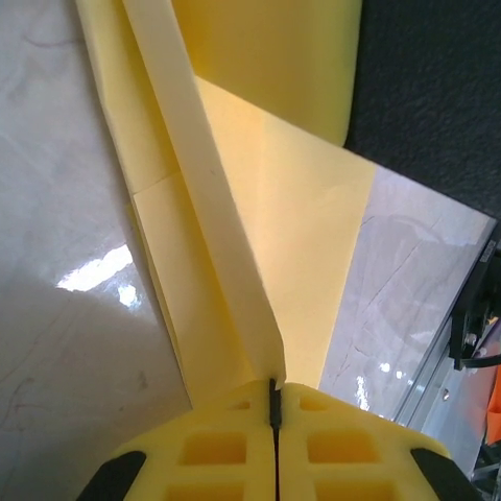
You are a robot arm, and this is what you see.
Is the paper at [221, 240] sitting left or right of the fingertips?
left

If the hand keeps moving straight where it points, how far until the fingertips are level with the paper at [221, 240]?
about 0.6 cm

